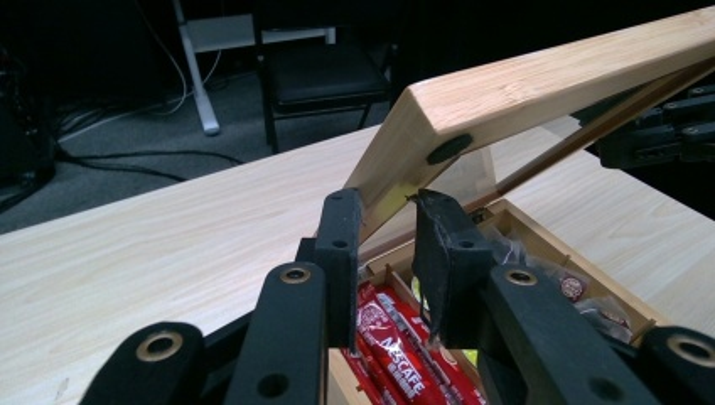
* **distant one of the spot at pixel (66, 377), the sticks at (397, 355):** The spot at pixel (66, 377).
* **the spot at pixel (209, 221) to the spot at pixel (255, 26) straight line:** 30 inches.
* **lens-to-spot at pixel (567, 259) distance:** 12 inches.
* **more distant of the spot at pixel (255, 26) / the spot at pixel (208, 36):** The spot at pixel (208, 36).
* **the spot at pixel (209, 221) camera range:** 17 inches.
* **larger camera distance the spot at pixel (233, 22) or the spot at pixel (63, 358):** The spot at pixel (233, 22).
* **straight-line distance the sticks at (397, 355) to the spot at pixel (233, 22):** 83 inches.
